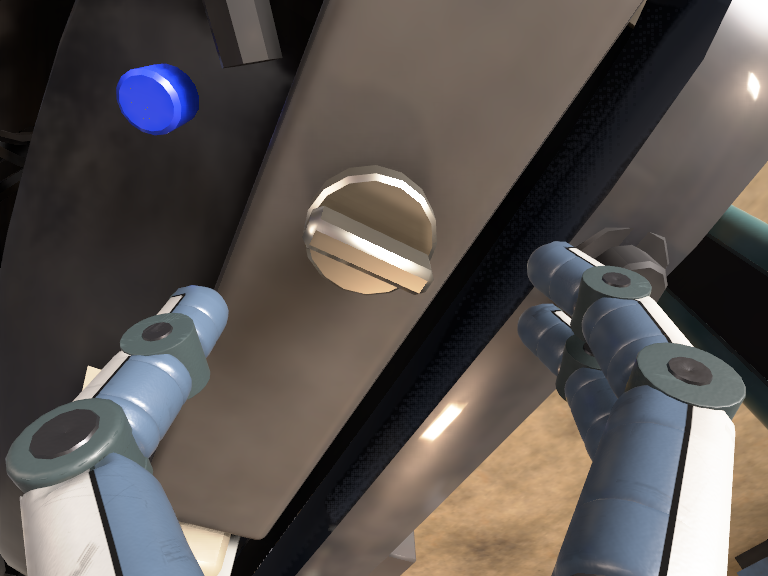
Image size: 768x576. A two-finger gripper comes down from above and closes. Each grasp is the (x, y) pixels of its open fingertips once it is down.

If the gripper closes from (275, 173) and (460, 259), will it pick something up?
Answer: Yes

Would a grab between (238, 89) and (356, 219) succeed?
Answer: No

